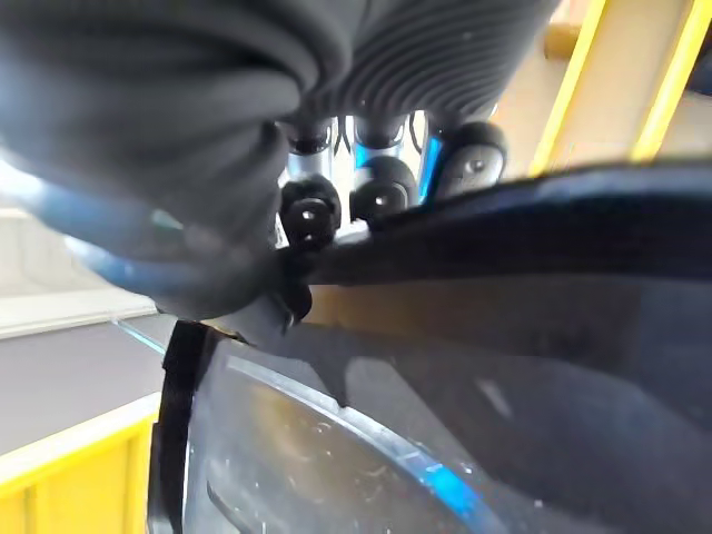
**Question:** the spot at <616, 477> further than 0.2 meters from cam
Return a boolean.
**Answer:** false

